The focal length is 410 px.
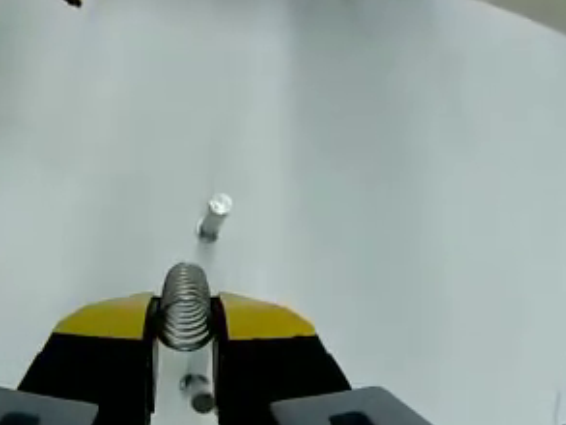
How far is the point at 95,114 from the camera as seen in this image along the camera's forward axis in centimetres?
26.1

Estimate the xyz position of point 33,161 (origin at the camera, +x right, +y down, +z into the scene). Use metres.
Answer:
(-0.167, -0.030, 0.239)

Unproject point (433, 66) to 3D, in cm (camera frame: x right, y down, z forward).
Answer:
(15.3, -13.0, 36.4)

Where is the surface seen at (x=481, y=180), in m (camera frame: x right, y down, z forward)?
(0.181, -0.018, 0.338)

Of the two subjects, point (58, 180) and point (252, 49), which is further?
point (252, 49)

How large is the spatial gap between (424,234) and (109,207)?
0.229 m

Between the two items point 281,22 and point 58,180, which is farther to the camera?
point 281,22

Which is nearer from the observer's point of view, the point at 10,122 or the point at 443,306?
the point at 10,122

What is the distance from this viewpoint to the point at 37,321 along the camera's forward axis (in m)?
0.214

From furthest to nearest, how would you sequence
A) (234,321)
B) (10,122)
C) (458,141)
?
1. (458,141)
2. (10,122)
3. (234,321)

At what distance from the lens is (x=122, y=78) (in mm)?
274

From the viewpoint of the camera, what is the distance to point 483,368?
0.289m

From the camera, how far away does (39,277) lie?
22.2 centimetres

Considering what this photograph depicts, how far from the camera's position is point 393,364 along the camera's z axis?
0.271 m

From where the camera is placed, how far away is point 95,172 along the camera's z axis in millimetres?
250

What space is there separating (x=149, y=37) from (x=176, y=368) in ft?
0.809

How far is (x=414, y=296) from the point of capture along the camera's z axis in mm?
289

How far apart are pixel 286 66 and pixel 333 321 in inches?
7.76

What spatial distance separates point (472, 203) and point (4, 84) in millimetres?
392

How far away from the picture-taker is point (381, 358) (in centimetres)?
27.0

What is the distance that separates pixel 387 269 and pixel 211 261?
0.409 feet

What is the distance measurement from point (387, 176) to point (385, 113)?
2.23 inches

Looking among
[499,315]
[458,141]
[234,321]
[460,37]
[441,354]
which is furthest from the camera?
[460,37]
